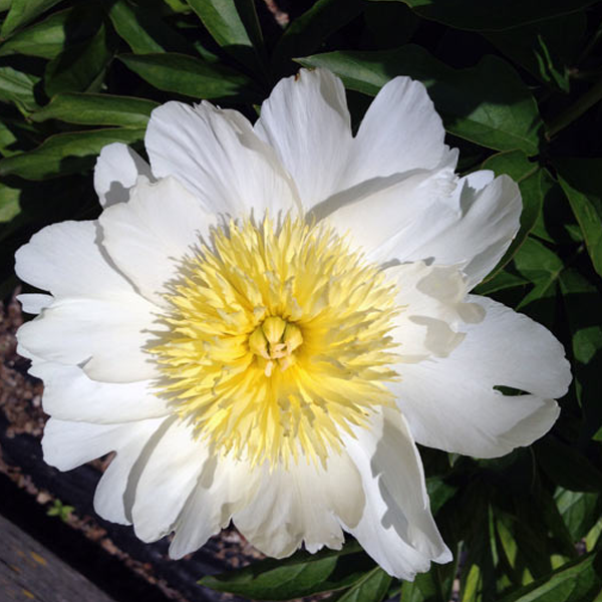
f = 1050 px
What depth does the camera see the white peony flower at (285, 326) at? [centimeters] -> The camera is 29.5 cm from the white peony flower at (285, 326).
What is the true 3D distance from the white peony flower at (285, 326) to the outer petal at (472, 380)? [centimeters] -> The distance is about 5.4 cm.
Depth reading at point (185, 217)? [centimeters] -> Looks like 29.2 cm.
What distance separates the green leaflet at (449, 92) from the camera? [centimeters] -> Roughly 30.9 cm from the viewpoint.
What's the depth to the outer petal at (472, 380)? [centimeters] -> That's 29.3 cm.
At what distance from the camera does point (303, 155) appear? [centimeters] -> Close to 28.8 cm.
